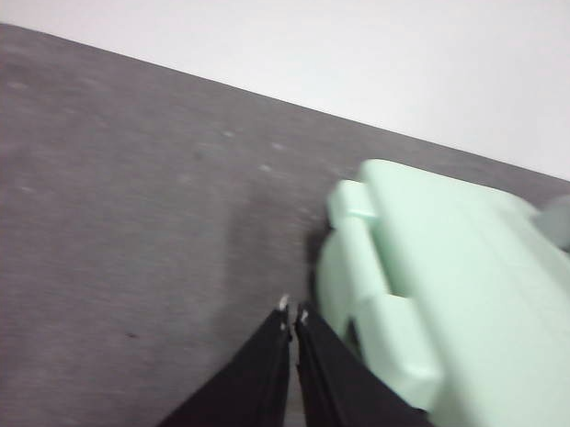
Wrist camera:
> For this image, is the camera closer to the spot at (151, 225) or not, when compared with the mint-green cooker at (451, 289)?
No.
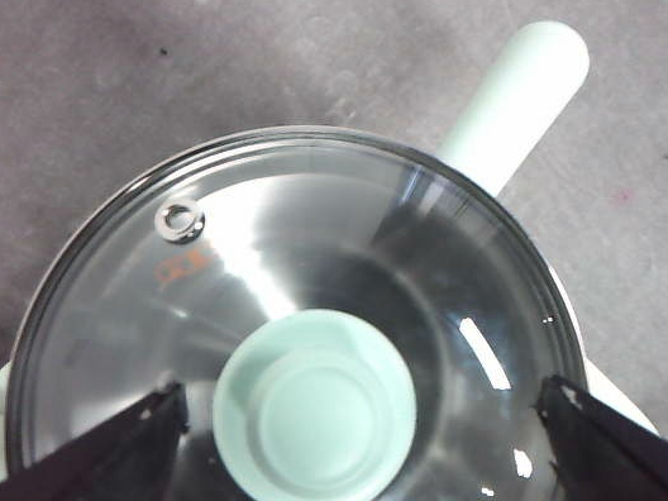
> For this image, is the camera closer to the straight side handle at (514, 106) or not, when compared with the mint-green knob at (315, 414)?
No.
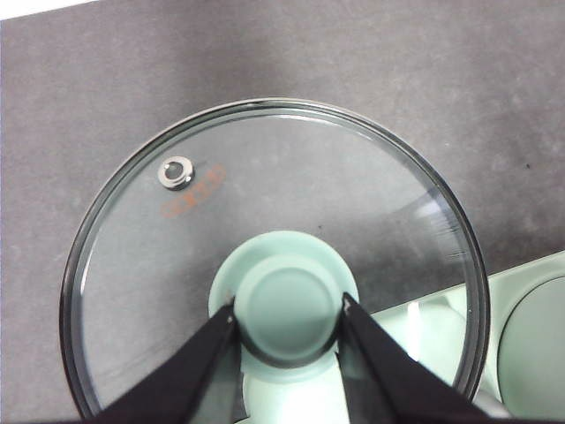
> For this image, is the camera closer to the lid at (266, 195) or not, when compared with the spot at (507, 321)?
No.
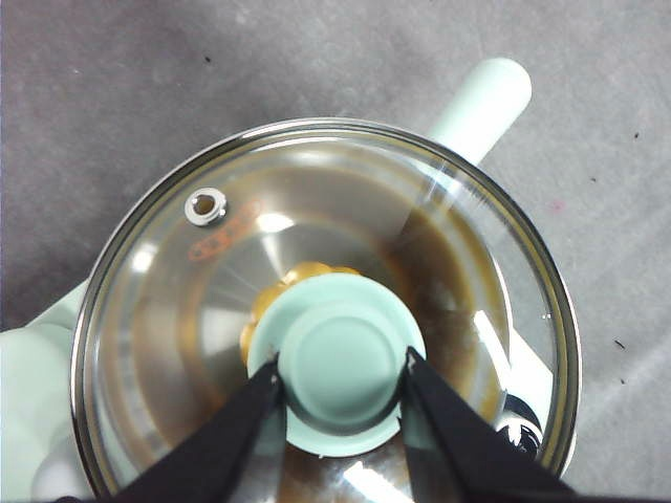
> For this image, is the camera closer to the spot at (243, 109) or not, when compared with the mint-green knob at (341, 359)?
No.
